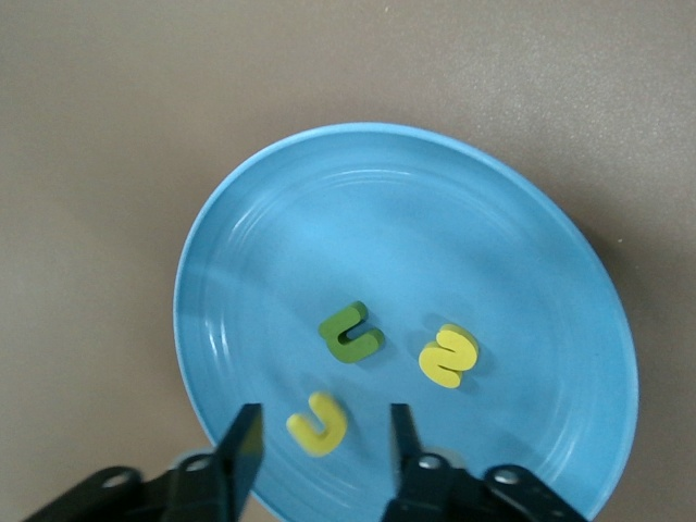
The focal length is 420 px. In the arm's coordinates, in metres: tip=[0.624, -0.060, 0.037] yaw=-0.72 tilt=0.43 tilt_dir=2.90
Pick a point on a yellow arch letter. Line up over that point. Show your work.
Yellow arch letter: pixel (334, 427)
Where the gripper would land: (357, 379)
Offset right in the image ≈ -0.011 m
Offset up in the image ≈ -0.027 m
Image right, in the arm's axes = (cos(yaw), sin(yaw)) = (cos(-0.72), sin(-0.72)) = (0.752, -0.659)
Image up, in the arm's axes = (-sin(yaw), cos(yaw)) = (0.659, 0.752)
Move = offset right · image right + offset up · image up = -0.011 · (0.752, -0.659) + (-0.027) · (0.659, 0.752) = (-0.026, -0.013) m
New position = tip + move = (0.624, -0.060) + (-0.026, -0.013) = (0.598, -0.073) m
Length of the move = √((-0.026)² + (-0.013)²) = 0.029 m
Lined up already (within 0.02 m)? 0.029 ≥ 0.02, so no
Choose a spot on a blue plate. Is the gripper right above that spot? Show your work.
Blue plate: pixel (380, 218)
Where the gripper would land: (357, 379)
Offset right in the image ≈ 0.009 m
Offset up in the image ≈ 0.076 m
Image right, in the arm's axes = (cos(yaw), sin(yaw)) = (cos(-0.72), sin(-0.72)) = (0.752, -0.659)
Image up, in the arm's axes = (-sin(yaw), cos(yaw)) = (0.659, 0.752)
Move = offset right · image right + offset up · image up = 0.009 · (0.752, -0.659) + 0.076 · (0.659, 0.752) = (0.057, 0.051) m
New position = tip + move = (0.624, -0.060) + (0.057, 0.051) = (0.681, -0.009) m
Length of the move = √(0.057² + 0.051²) = 0.076 m
Lined up (within 0.02 m)? 0.076 ≥ 0.02, so no
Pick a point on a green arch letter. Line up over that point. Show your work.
Green arch letter: pixel (338, 324)
Where the gripper would land: (357, 379)
Offset right in the image ≈ -0.008 m
Offset up in the image ≈ 0.027 m
Image right, in the arm's axes = (cos(yaw), sin(yaw)) = (cos(-0.72), sin(-0.72)) = (0.752, -0.659)
Image up, in the arm's axes = (-sin(yaw), cos(yaw)) = (0.659, 0.752)
Move = offset right · image right + offset up · image up = -0.008 · (0.752, -0.659) + 0.027 · (0.659, 0.752) = (0.012, 0.026) m
New position = tip + move = (0.624, -0.060) + (0.012, 0.026) = (0.636, -0.034) m
Length of the move = √(0.012² + 0.026²) = 0.029 m
Lined up already (within 0.02 m)? 0.029 ≥ 0.02, so no
